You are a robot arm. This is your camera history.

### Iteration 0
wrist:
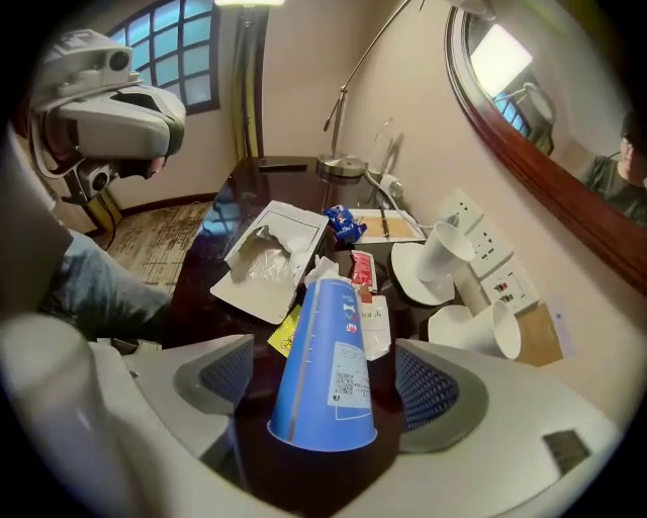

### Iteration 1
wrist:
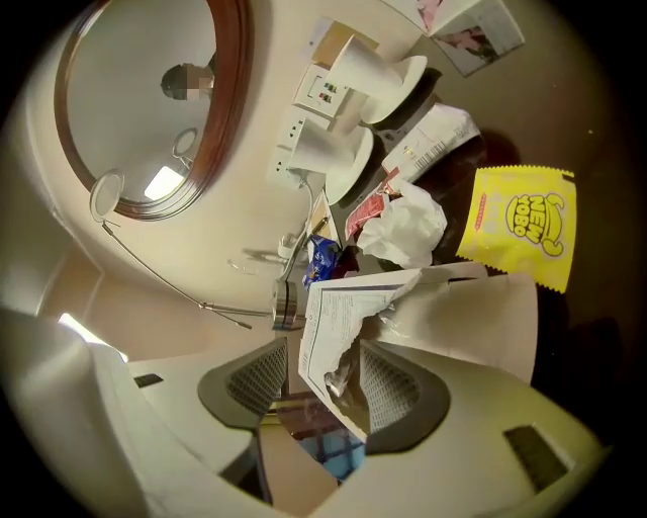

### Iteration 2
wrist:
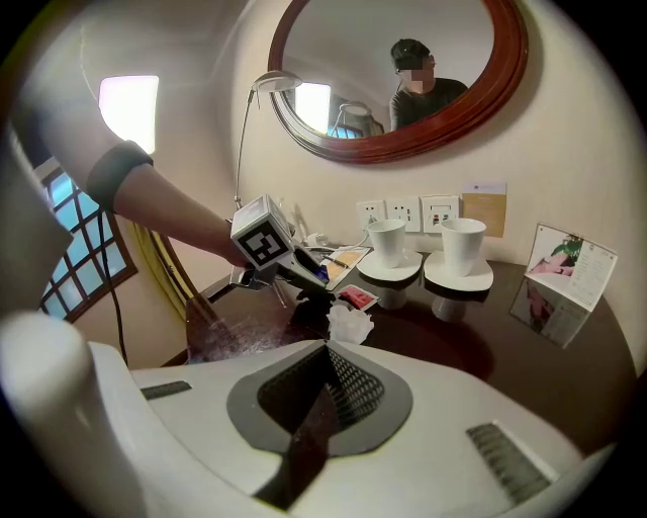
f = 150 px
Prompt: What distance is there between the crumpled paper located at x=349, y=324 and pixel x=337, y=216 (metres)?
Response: roughly 0.406 m

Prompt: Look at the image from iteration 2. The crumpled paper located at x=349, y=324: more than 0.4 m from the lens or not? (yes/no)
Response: No

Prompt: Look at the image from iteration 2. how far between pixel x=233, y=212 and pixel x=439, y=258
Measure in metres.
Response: Straight line: 1.280 m.

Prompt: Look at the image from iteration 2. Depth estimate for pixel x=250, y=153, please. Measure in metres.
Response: Estimated at 0.696 m.

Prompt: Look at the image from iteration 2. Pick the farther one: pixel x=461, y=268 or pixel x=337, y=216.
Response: I think pixel x=337, y=216.

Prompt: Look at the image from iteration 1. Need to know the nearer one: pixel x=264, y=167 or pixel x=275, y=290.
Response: Pixel x=264, y=167 is the nearer one.

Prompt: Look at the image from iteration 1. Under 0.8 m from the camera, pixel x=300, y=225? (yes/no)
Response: Yes

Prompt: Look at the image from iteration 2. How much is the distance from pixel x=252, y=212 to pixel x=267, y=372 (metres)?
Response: Estimated: 0.189 m.

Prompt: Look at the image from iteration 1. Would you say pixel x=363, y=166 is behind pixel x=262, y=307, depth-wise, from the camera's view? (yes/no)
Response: No

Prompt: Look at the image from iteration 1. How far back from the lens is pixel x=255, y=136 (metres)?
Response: Roughly 0.267 m from the viewpoint.

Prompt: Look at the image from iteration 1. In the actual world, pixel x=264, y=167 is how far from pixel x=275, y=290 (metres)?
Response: 0.361 m

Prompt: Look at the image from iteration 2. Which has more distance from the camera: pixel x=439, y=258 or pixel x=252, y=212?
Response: Pixel x=439, y=258 is further away.

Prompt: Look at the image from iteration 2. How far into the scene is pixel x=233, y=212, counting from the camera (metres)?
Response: About 1.049 m from the camera.

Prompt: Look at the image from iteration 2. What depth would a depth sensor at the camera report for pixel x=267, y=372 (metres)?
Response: Looks like 0.065 m.

